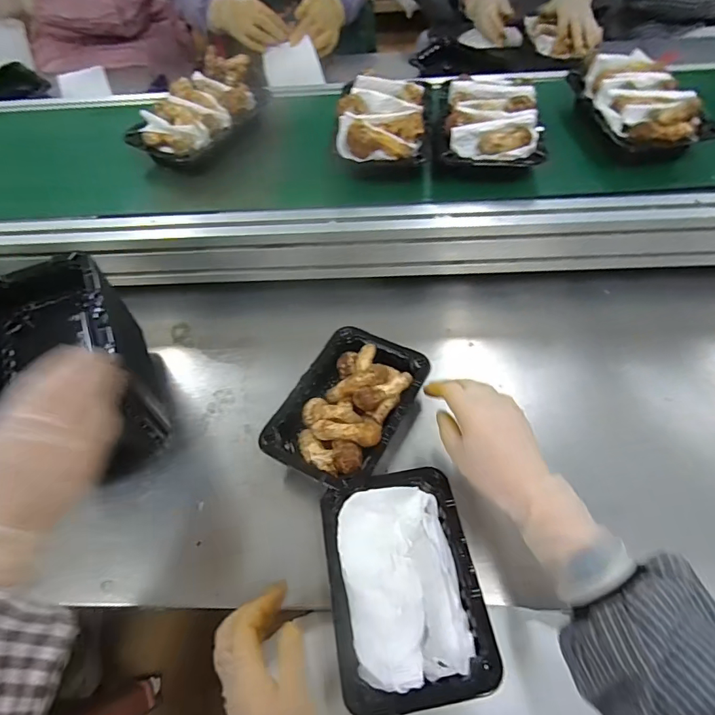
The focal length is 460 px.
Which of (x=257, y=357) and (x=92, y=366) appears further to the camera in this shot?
(x=257, y=357)

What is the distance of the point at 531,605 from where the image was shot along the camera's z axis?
1.403ft

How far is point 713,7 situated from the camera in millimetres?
1134

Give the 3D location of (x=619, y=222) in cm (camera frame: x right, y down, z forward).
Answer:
(33.3, -17.2, 58.9)

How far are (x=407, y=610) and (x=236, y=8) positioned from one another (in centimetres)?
118.2

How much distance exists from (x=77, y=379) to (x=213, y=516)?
0.222m

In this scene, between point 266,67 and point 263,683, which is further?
point 266,67

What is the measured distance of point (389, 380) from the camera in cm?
53.1

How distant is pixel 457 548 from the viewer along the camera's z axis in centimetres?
42.4

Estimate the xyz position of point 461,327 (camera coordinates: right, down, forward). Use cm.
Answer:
(15.9, -4.7, 71.2)

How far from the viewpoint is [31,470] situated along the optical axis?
1.063 feet

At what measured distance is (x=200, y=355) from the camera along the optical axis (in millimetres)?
611

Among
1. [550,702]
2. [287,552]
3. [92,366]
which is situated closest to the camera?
[92,366]

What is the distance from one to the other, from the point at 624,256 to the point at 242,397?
0.532 metres

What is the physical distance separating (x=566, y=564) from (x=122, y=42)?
1.624m

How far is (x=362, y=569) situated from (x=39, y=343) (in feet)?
1.350

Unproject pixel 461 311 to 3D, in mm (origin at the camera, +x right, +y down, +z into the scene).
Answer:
(159, -70, 706)

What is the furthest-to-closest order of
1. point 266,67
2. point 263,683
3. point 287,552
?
1. point 266,67
2. point 287,552
3. point 263,683

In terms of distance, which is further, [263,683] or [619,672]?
[263,683]

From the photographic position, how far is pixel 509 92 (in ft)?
1.929

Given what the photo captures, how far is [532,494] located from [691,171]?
50.1 cm

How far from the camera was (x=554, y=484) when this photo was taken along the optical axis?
366mm

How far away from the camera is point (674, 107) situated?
1.849 ft
